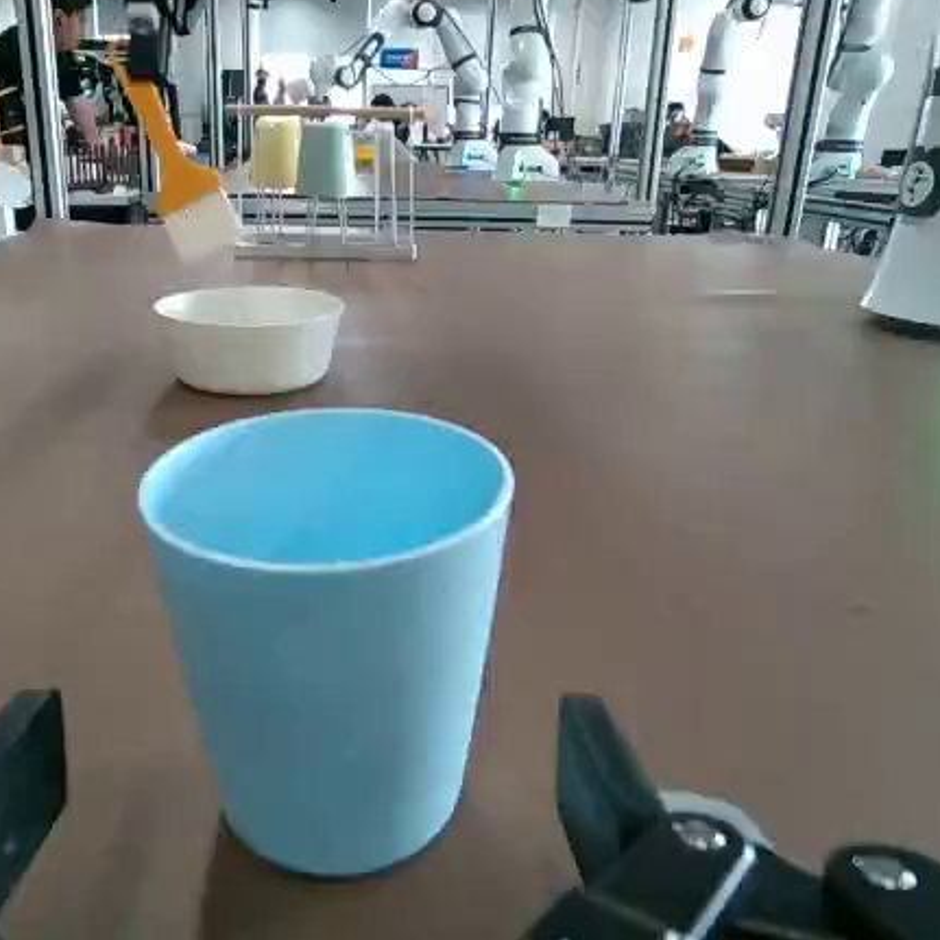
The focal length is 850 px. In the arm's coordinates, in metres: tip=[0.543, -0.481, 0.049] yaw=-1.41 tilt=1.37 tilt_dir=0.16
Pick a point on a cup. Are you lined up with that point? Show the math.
Cup: pixel (326, 627)
Spot straight below the gripper: (316, 705)
Error right in the image ≈ 0.002 m
Error up in the image ≈ 0.005 m
Image right, in the arm's axes = (cos(yaw), sin(yaw)) = (cos(-1.41), sin(-1.41)) = (0.160, -0.987)
Image up, in the arm's axes = (-sin(yaw), cos(yaw)) = (0.987, 0.160)
Move = error right × image right + error up × image up = 0.002 × (0.160, -0.987) + 0.005 × (0.987, 0.160) = (0.005, -0.001) m
Goal = tip + move = (0.543, -0.481) + (0.005, -0.001) = (0.548, -0.482) m
Distance to move = √(0.005² + (-0.001)²) = 0.005 m
Lined up (within 0.02 m)? 0.005 < 0.02, so yes
